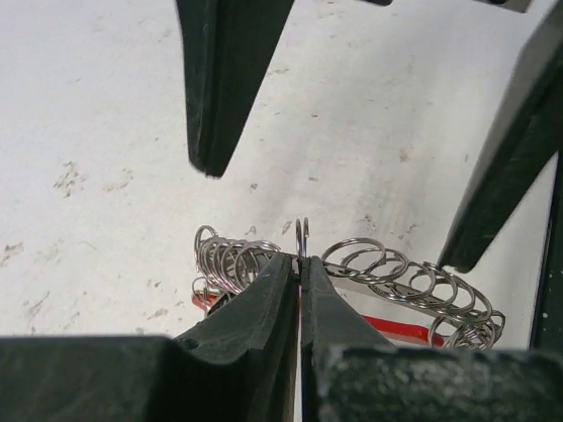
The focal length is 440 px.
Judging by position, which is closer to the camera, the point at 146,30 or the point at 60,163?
the point at 60,163

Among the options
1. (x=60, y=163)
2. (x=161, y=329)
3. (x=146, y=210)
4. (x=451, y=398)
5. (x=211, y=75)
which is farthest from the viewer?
(x=60, y=163)

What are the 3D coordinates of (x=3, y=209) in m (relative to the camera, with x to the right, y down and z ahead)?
(-0.221, -0.001, 0.364)

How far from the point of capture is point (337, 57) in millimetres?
378

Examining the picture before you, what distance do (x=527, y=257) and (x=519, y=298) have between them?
0.088 ft

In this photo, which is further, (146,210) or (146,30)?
(146,30)

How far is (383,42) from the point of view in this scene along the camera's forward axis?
375mm

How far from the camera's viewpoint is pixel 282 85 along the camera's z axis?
37.3 centimetres

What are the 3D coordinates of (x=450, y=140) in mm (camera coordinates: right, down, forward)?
(121, -50, 304)

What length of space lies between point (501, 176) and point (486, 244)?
0.82 inches

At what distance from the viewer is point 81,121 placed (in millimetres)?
404

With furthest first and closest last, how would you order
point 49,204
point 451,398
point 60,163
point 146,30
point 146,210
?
point 146,30, point 60,163, point 49,204, point 146,210, point 451,398

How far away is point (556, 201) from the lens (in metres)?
0.262

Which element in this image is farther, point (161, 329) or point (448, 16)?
point (448, 16)

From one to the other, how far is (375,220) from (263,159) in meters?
0.100

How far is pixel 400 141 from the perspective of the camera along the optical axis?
313 millimetres

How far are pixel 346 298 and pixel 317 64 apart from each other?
0.215 m

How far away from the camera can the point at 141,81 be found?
41.8 cm

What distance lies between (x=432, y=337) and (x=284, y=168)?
0.157 metres

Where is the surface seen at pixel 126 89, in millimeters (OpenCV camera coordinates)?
(-142, -113, 416)

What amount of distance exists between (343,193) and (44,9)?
1.494 feet

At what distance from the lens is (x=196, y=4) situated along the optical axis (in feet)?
0.375

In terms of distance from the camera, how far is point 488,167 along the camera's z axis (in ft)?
0.349
